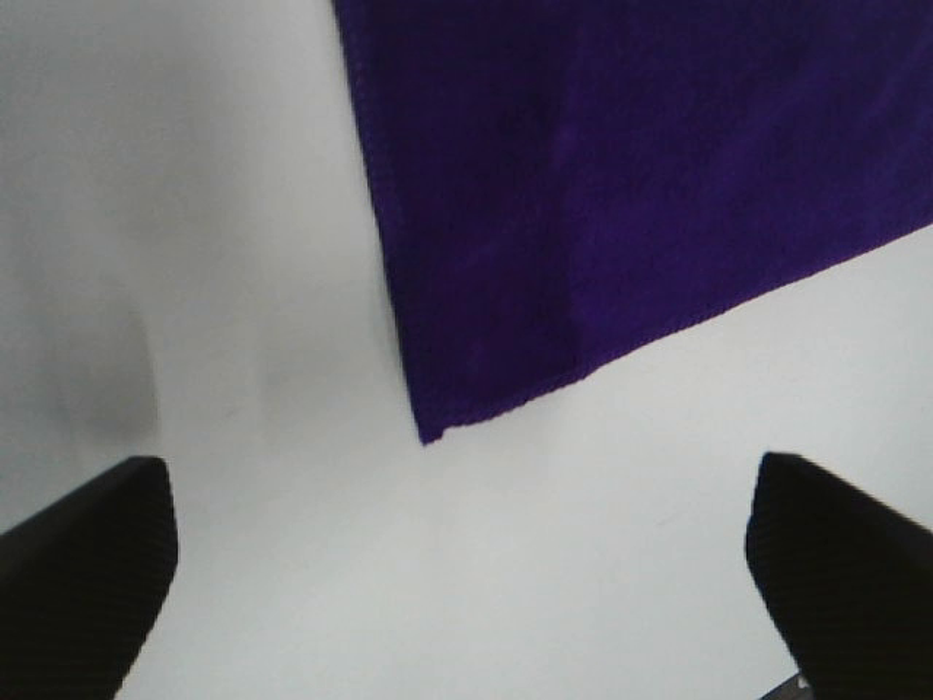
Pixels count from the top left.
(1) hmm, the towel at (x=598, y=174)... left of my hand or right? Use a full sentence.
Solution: Aligning the TCP with the towel at (x=598, y=174) requires a shift to the right.
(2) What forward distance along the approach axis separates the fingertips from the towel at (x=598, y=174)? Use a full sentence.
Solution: Depth-wise, along the approach, the towel at (x=598, y=174) lies in front of the fingers by 7.8 cm.
